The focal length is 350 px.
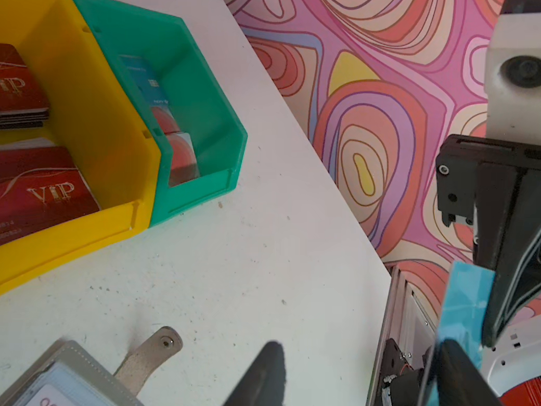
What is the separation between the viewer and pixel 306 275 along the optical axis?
1.692 ft

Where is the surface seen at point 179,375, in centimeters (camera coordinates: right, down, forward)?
(-6.8, 13.0, 33.3)

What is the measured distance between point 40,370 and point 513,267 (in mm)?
283

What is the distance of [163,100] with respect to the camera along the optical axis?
417 mm

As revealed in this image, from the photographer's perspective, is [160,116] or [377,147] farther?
[377,147]

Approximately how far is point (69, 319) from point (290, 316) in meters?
0.23

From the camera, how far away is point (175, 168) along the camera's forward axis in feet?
1.32

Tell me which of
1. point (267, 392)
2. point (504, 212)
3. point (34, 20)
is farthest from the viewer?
point (34, 20)

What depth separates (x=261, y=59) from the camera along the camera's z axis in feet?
2.51

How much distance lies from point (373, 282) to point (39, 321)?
1.675 ft

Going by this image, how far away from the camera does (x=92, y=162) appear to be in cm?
32.6

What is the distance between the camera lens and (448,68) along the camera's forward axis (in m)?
0.59

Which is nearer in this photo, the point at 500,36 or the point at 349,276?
the point at 500,36

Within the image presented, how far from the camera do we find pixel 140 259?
352mm

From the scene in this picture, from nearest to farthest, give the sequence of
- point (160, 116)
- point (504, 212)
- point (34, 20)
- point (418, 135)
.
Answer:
point (504, 212) → point (34, 20) → point (160, 116) → point (418, 135)

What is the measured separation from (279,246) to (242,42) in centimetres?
38.7

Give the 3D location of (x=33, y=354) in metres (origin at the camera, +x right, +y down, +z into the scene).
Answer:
(-0.141, 0.086, 0.276)

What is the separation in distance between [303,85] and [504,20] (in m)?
0.64

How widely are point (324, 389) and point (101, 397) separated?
0.26 meters

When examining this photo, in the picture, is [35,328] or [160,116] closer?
[35,328]

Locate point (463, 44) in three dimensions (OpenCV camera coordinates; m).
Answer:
(0.357, -0.277, 0.565)

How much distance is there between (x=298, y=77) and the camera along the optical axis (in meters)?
0.74

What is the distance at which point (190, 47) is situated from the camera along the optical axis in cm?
40.0
